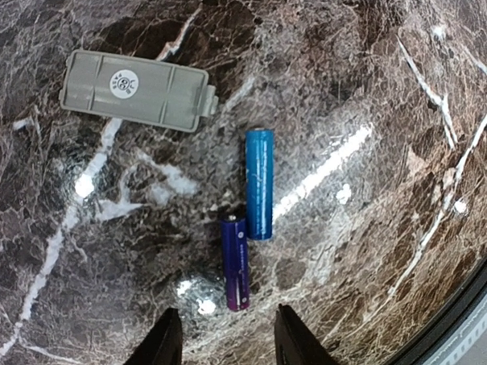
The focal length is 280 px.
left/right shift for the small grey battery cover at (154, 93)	28 millimeters left
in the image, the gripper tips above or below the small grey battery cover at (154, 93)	below
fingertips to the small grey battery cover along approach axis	39 millimeters
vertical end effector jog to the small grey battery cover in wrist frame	74 millimeters up
